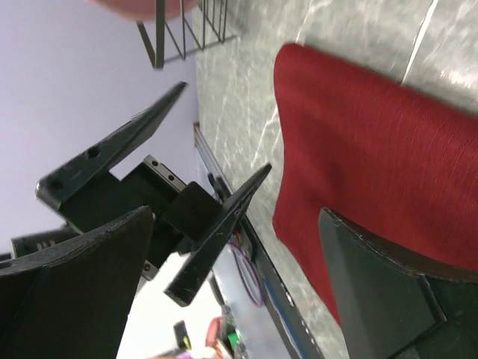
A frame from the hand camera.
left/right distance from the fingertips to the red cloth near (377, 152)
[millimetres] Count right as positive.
96
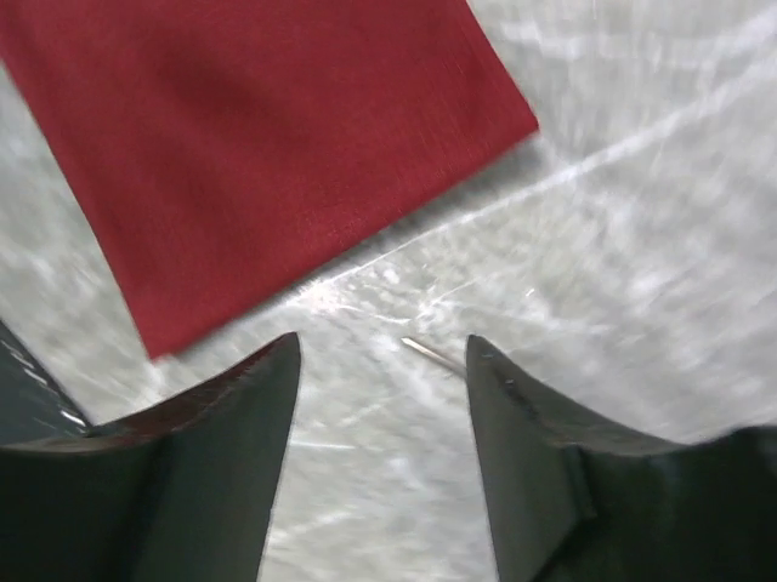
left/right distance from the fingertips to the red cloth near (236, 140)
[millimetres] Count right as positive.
-89
